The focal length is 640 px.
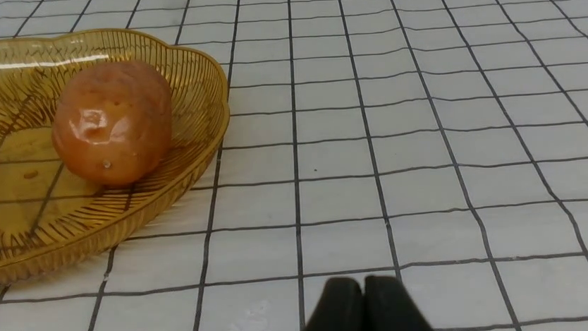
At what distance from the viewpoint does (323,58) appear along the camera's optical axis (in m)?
0.499

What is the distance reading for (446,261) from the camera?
1.030ft

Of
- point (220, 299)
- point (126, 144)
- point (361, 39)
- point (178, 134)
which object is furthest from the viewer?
point (361, 39)

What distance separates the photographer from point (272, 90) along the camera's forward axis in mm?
464

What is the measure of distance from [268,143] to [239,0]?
0.242m

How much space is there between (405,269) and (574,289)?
79 mm

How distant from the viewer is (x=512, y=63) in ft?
1.546

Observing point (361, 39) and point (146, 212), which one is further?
point (361, 39)

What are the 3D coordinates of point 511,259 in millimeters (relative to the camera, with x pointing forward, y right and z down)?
(312, 108, 47)

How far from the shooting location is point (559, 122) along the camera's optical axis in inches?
15.91

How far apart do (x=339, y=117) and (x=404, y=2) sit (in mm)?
200

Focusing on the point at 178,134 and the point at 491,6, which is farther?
the point at 491,6

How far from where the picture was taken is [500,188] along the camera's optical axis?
35.7cm

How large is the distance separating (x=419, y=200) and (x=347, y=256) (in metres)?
0.059

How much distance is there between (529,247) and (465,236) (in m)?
0.032

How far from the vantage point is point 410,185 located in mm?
364

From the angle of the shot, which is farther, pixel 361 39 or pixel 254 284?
pixel 361 39

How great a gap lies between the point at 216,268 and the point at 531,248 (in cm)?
15.8

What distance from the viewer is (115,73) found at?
37.0cm

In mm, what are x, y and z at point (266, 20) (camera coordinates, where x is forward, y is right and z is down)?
(563, -24, -127)

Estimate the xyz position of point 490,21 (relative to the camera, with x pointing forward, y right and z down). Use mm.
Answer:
(530, 166, -122)

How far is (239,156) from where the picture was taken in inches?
15.82

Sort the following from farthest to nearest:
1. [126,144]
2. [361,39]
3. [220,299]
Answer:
[361,39] > [126,144] > [220,299]
